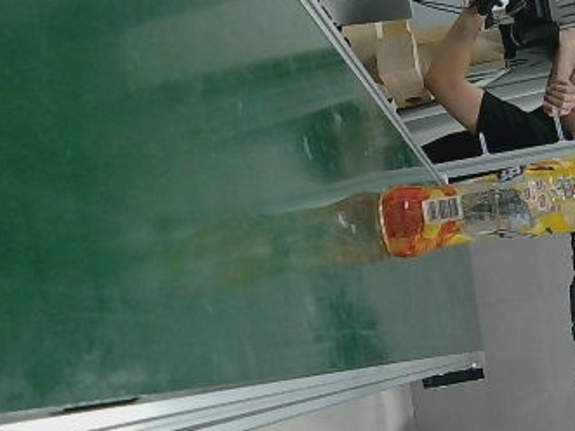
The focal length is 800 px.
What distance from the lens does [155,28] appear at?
12.12 inches

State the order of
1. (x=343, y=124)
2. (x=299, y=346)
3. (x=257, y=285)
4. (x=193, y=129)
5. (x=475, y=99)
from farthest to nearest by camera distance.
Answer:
(x=475, y=99), (x=343, y=124), (x=299, y=346), (x=257, y=285), (x=193, y=129)

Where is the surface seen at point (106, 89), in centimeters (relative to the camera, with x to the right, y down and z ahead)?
(-5.7, -4.0, 26.2)

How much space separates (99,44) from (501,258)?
5.090 ft

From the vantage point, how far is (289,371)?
1.306 feet

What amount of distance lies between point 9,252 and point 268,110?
0.240m

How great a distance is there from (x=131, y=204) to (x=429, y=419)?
1.555m

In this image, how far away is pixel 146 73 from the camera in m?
0.293

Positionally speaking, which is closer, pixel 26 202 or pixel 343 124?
pixel 26 202

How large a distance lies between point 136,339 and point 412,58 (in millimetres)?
1821

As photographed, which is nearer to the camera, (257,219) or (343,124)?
(257,219)

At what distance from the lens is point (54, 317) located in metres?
0.218

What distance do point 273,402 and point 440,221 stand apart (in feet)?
1.296

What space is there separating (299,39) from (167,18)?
21.2 centimetres

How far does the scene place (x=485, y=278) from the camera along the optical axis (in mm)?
1717

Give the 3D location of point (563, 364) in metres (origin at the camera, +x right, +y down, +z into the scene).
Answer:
(0.579, 0.313, 1.630)

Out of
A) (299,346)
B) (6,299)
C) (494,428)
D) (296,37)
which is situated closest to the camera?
(6,299)

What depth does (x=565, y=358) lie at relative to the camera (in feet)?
5.352

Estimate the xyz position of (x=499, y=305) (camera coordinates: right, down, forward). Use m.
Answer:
(0.458, 0.194, 1.697)

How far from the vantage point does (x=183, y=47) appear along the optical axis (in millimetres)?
331

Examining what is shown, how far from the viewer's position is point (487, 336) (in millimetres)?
1695

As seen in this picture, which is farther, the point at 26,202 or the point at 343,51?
the point at 343,51

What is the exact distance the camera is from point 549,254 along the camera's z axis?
66.24 inches
